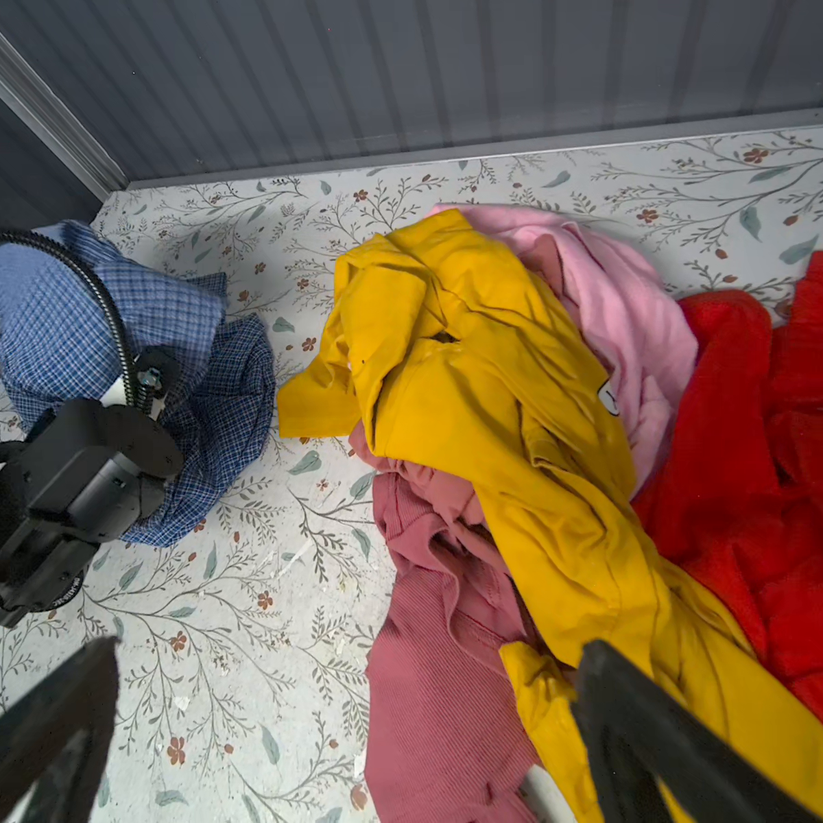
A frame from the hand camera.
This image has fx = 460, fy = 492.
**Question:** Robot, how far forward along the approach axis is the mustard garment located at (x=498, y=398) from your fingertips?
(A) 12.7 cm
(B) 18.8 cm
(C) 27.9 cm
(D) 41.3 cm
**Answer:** (B) 18.8 cm

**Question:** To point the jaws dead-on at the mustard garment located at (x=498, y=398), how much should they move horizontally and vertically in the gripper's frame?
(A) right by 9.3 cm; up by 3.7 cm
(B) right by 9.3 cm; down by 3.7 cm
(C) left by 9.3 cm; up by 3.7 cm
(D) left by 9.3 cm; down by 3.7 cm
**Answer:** (B) right by 9.3 cm; down by 3.7 cm

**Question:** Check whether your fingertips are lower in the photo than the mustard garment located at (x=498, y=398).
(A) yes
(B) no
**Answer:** (A) yes

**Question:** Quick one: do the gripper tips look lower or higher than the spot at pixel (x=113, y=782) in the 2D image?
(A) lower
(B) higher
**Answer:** (B) higher

